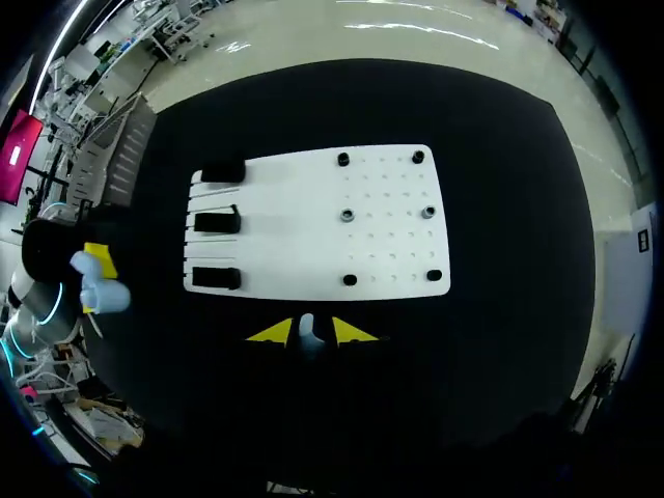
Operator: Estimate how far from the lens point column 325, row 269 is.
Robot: 0.208 m
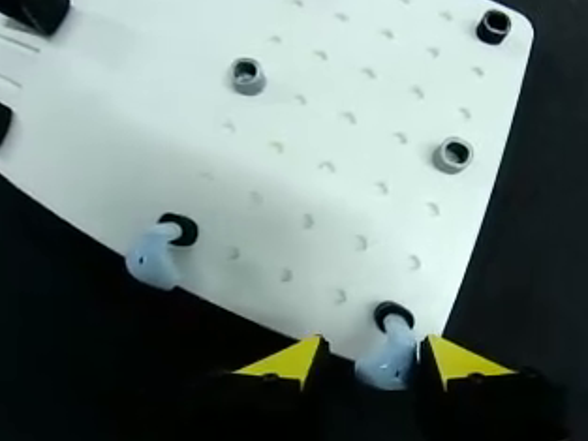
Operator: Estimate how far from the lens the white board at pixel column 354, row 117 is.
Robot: 0.142 m
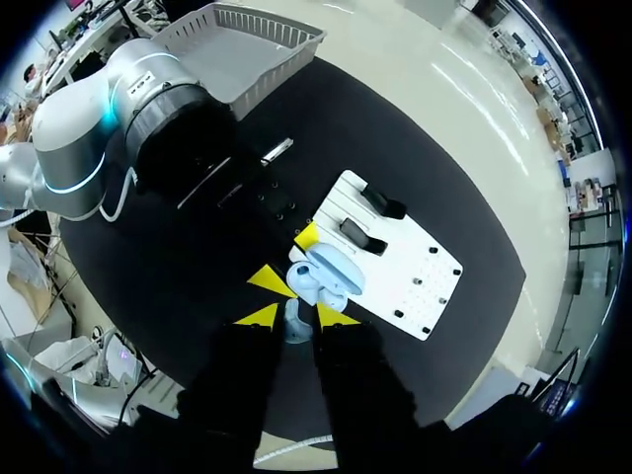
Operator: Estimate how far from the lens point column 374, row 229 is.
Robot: 0.292 m
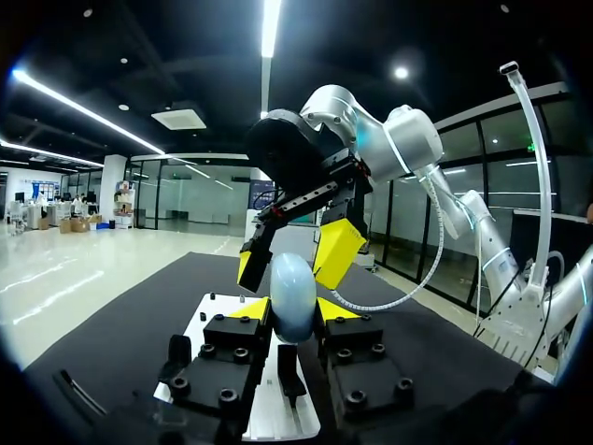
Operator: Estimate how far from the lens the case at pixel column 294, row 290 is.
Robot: 0.097 m
